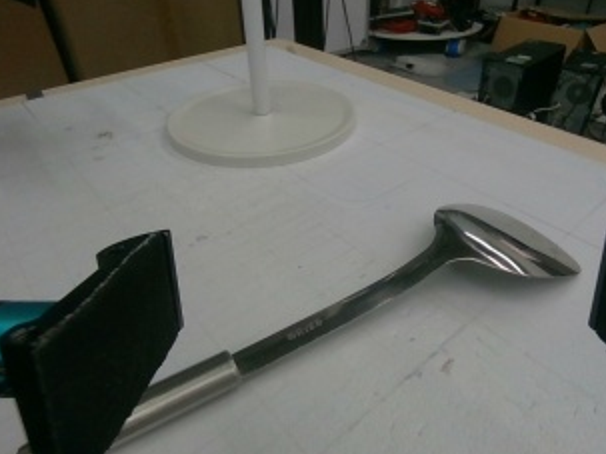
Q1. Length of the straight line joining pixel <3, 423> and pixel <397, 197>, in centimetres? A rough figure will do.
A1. 29 centimetres.

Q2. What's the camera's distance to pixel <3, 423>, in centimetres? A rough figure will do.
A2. 23 centimetres.

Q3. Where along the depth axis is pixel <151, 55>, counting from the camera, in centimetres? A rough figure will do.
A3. 212 centimetres.

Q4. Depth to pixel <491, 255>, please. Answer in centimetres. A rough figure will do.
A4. 26 centimetres.

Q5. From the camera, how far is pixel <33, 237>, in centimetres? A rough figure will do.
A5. 35 centimetres.

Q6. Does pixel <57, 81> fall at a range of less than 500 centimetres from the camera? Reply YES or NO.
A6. YES.

